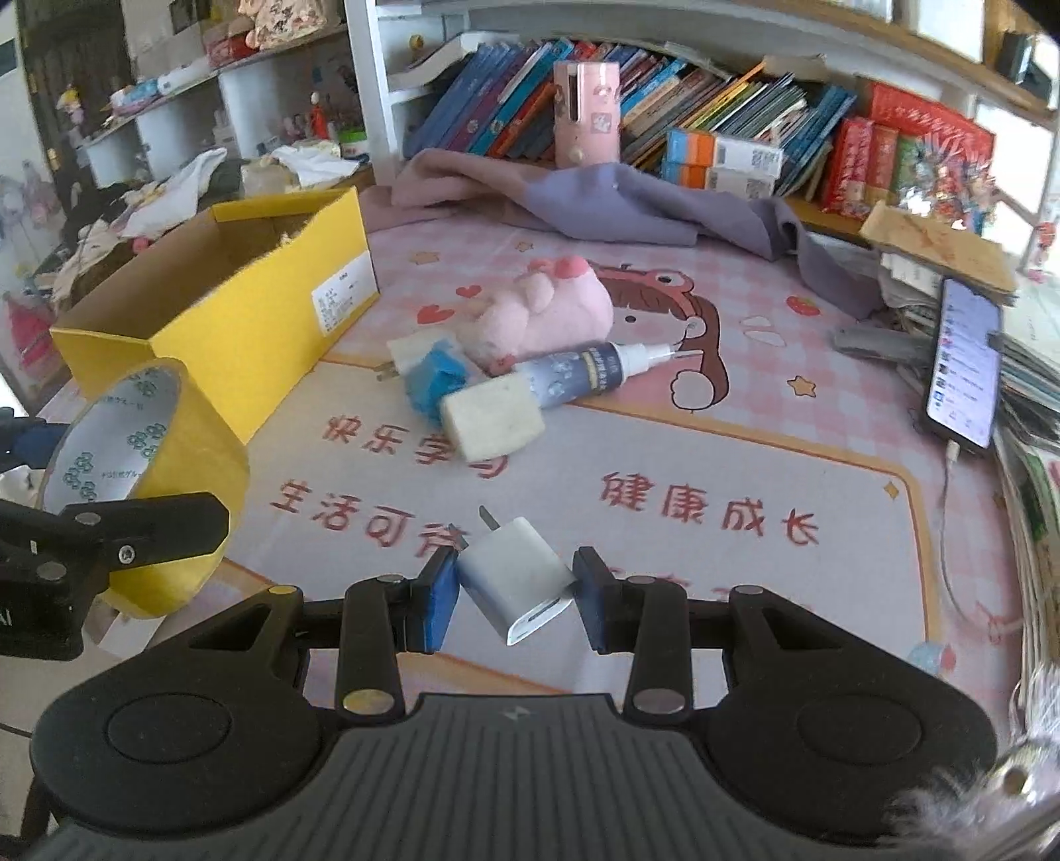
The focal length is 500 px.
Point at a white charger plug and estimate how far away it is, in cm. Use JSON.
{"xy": [517, 577], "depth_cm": 12.9}
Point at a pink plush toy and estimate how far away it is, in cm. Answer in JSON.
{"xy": [544, 312], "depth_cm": 31.9}
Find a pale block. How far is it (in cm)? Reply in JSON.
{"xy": [491, 414], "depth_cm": 28.6}
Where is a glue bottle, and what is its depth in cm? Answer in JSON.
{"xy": [583, 375], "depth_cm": 31.9}
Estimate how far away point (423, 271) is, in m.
0.490
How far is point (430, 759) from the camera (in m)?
0.046
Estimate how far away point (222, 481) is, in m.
0.140
